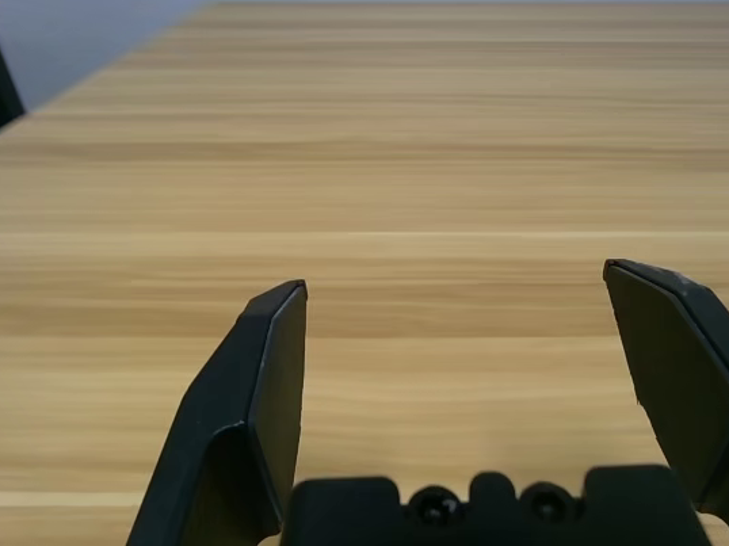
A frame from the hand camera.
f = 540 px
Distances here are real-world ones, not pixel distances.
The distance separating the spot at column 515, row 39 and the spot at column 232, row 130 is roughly 13.2 inches.
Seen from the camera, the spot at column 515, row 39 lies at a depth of 22.1 inches.
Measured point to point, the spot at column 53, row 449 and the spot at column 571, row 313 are 8.1 inches apart.
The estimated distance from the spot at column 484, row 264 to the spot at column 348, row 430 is 4.5 inches.
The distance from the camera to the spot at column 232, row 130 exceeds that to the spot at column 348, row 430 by 8.3 inches.
